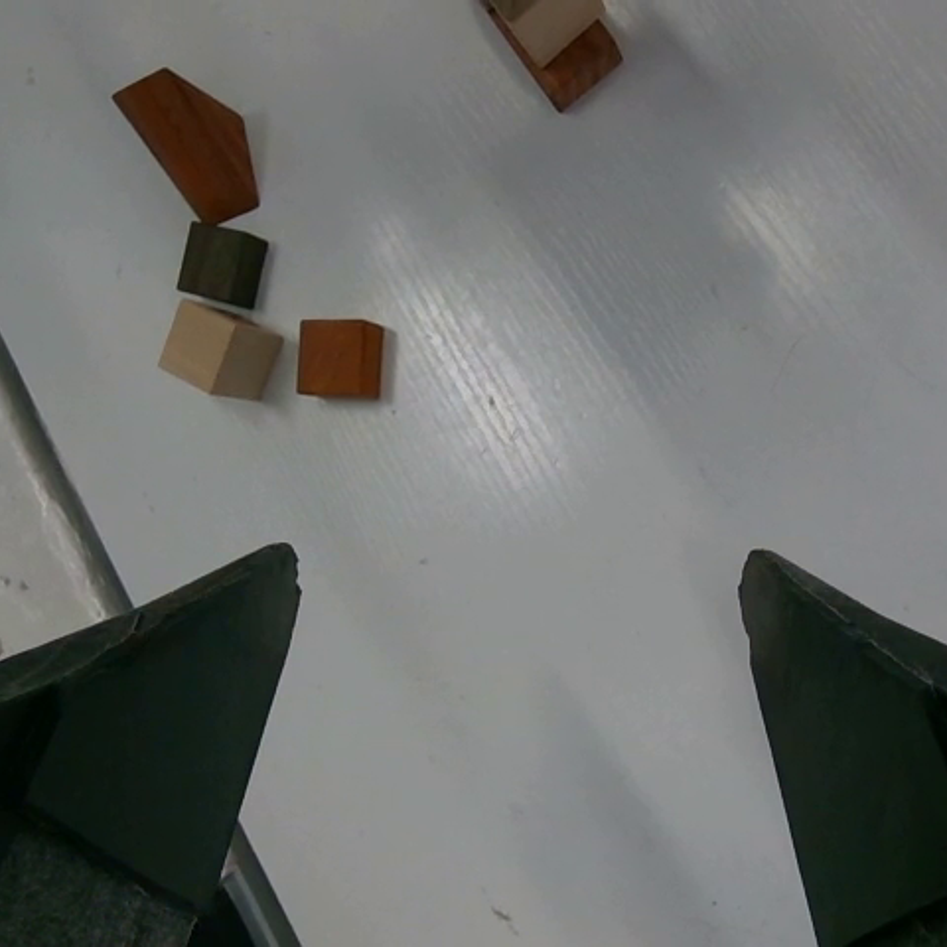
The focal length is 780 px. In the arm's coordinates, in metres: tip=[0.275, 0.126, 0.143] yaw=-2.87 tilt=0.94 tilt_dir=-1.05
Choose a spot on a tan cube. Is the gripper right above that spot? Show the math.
Tan cube: pixel (219, 354)
Where the gripper would land: (649, 529)
Gap right in the image ≈ -0.161 m
Gap up in the image ≈ 0.066 m
Image right, in the arm's axes = (cos(yaw), sin(yaw)) = (cos(-2.87), sin(-2.87)) = (-0.963, -0.268)
Image up, in the arm's axes = (-sin(yaw), cos(yaw)) = (0.268, -0.963)
Move = gap right × image right + gap up × image up = -0.161 × (-0.963, -0.268) + 0.066 × (0.268, -0.963) = (0.173, -0.020) m
New position = tip + move = (0.275, 0.126) + (0.173, -0.020) = (0.448, 0.106) m
Length of the move = √(0.173² + (-0.020)²) = 0.174 m
Lined up (within 0.02 m)? 0.174 ≥ 0.02, so no
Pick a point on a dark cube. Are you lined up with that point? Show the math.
Dark cube: pixel (223, 261)
Where the gripper would land: (649, 529)
Gap right in the image ≈ -0.174 m
Gap up in the image ≈ 0.107 m
Image right, in the arm's axes = (cos(yaw), sin(yaw)) = (cos(-2.87), sin(-2.87)) = (-0.963, -0.268)
Image up, in the arm's axes = (-sin(yaw), cos(yaw)) = (0.268, -0.963)
Move = gap right × image right + gap up × image up = -0.174 × (-0.963, -0.268) + 0.107 × (0.268, -0.963) = (0.196, -0.056) m
New position = tip + move = (0.275, 0.126) + (0.196, -0.056) = (0.471, 0.070) m
Length of the move = √(0.196² + (-0.056)²) = 0.204 m
Lined up (within 0.02 m)? 0.204 ≥ 0.02, so no
